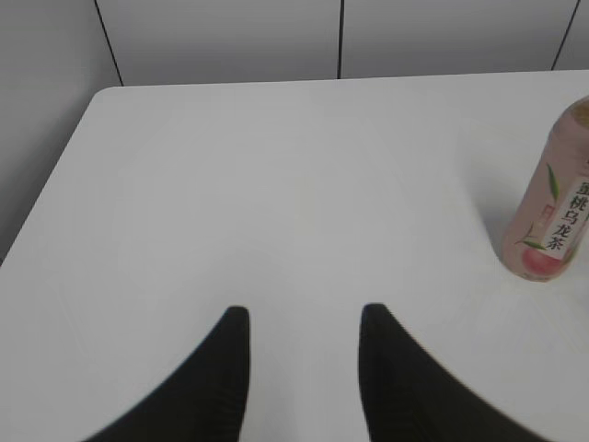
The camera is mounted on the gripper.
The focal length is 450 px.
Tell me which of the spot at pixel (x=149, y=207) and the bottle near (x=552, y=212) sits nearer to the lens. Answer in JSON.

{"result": "bottle near (x=552, y=212)"}

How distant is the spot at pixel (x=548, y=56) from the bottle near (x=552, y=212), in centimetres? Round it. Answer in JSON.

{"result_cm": 55}

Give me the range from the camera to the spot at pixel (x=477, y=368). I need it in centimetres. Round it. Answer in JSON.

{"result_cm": 38}

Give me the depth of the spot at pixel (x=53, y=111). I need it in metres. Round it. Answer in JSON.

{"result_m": 0.64}

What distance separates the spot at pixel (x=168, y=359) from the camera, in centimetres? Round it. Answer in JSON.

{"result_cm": 39}

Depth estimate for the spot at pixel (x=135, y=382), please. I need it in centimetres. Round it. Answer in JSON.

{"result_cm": 38}

